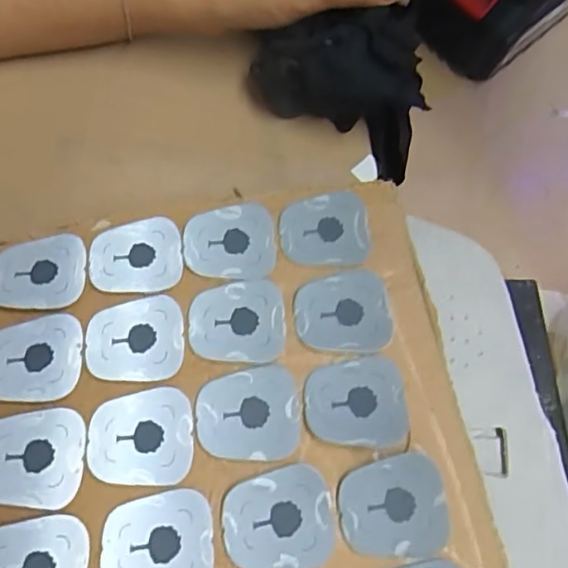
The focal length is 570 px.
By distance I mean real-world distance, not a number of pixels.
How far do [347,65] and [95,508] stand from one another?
0.232m

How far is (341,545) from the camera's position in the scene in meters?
0.215

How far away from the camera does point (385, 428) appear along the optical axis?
8.78 inches

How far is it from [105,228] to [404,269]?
13.2 cm

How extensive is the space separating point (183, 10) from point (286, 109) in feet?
0.253

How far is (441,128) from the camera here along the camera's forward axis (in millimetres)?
346

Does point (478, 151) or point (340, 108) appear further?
point (478, 151)

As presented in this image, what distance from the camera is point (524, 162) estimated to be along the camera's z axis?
35.3 cm

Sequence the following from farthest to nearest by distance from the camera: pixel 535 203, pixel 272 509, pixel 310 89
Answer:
pixel 535 203 > pixel 310 89 > pixel 272 509

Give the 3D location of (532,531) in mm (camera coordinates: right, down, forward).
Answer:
(93, 91, 224)

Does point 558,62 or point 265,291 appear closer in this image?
point 265,291

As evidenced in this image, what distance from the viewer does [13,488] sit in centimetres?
21.6

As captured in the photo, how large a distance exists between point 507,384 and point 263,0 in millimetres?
218

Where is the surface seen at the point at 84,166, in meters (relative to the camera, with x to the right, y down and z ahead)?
(-0.111, -0.066, 0.312)

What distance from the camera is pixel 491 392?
237mm

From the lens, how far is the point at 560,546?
0.224 metres

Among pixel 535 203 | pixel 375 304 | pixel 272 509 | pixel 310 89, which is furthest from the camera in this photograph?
pixel 535 203

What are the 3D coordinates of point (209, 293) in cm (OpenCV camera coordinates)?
(-3.1, 0.3, 23.7)

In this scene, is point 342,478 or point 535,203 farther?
point 535,203

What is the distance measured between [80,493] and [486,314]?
0.175 m

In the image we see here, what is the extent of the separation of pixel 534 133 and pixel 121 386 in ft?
0.966

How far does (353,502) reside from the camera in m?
0.217

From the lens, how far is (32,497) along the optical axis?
0.706ft
